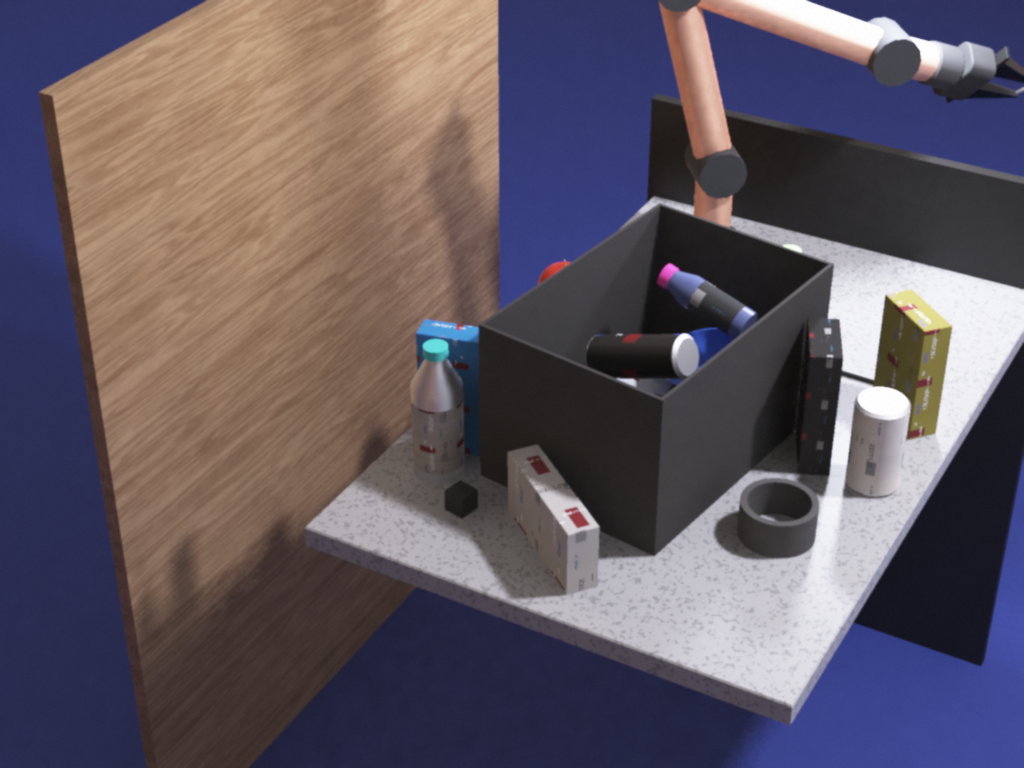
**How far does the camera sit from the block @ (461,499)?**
216 cm

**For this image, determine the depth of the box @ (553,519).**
204 cm

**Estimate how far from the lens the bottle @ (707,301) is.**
224 cm

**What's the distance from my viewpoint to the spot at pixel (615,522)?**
213 cm

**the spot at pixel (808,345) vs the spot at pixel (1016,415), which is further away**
the spot at pixel (1016,415)

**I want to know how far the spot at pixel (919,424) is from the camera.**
230 cm

